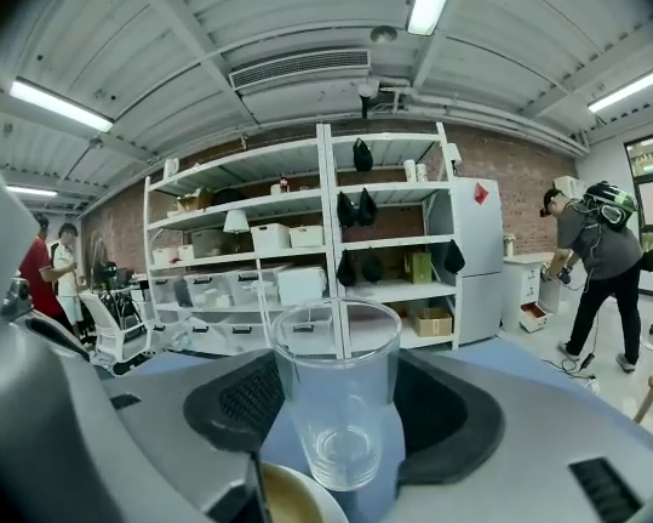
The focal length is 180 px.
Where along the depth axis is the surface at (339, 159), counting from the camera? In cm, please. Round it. 160 centimetres.
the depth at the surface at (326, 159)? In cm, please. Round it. 128 centimetres.
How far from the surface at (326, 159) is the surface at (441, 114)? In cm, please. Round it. 160 centimetres.
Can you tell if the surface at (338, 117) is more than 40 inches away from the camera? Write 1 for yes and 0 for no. 1
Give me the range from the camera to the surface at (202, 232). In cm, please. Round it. 143 centimetres.
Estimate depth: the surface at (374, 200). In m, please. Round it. 1.65 metres.
